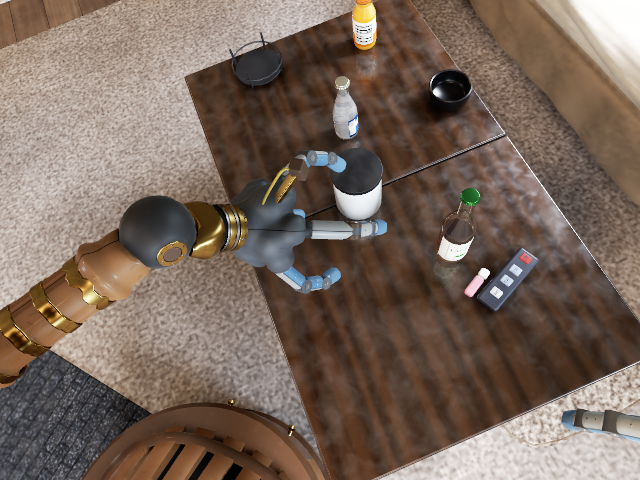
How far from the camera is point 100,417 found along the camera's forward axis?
134.6 cm

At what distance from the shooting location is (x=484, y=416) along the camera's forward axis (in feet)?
2.684

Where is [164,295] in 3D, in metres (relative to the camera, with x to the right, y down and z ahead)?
(-0.492, 0.176, 1.479)

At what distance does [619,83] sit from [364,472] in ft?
3.607

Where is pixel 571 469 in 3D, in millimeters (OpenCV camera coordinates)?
(628, 573, 1165)

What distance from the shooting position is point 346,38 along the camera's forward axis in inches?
47.41

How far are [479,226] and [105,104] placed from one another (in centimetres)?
153.9

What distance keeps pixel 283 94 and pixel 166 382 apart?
883mm

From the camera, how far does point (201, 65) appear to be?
1.851 metres

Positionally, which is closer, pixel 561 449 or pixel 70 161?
pixel 561 449

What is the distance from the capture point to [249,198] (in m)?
0.589

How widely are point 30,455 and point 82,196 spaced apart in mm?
840

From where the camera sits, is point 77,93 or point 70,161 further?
point 77,93

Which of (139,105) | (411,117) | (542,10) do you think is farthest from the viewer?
(139,105)

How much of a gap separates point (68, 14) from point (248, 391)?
1845mm

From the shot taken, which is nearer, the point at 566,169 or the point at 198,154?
the point at 566,169

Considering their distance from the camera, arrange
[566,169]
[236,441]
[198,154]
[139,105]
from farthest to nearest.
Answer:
[139,105]
[198,154]
[566,169]
[236,441]

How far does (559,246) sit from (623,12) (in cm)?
68.0

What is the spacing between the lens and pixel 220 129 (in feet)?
3.724

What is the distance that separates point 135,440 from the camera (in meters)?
1.044

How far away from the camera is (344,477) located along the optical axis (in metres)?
0.806

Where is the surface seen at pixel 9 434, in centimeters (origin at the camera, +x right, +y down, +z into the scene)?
(-90.3, 56.5, 135.7)

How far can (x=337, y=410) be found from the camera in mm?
850
